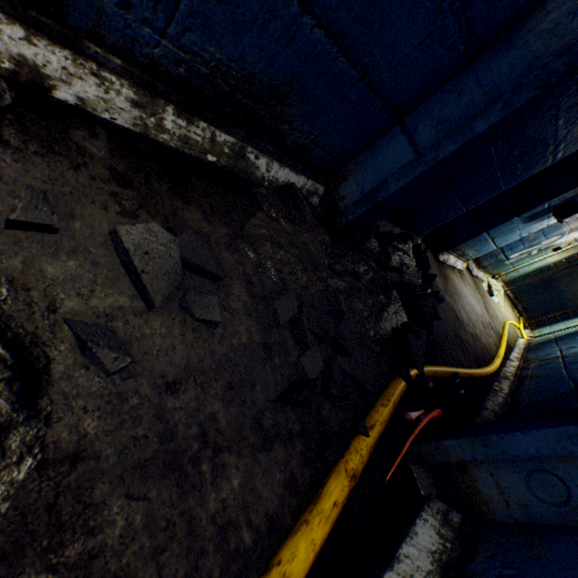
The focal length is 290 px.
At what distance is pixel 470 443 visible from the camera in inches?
44.8

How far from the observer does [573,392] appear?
7.38ft

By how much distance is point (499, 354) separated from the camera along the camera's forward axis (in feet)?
12.7

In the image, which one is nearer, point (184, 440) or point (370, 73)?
point (184, 440)

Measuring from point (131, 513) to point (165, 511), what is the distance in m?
0.07

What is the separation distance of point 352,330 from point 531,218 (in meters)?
3.72

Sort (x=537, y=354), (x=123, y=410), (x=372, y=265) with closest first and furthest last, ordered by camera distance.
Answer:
(x=123, y=410)
(x=372, y=265)
(x=537, y=354)

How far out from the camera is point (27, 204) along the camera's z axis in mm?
612

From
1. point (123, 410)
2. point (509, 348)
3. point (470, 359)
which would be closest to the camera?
point (123, 410)

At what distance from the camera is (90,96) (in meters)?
0.83

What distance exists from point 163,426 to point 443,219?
9.59 ft

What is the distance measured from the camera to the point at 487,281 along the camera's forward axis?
6.75 m

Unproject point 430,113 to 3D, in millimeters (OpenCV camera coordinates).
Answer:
(641, -797, 1312)

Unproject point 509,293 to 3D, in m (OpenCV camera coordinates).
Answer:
(8.30, 0.15, 10.87)

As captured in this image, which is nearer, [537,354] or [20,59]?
[20,59]

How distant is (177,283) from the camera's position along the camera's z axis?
2.66 ft

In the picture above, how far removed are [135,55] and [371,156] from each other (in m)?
1.09

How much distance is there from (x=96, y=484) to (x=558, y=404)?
2837 millimetres

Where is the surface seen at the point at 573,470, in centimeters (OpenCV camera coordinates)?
(96, 61, 97)

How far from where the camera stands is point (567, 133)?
1.98 metres

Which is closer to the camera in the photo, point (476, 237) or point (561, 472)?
point (561, 472)

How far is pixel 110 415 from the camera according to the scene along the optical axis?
1.97 ft

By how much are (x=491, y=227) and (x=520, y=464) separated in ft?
10.7
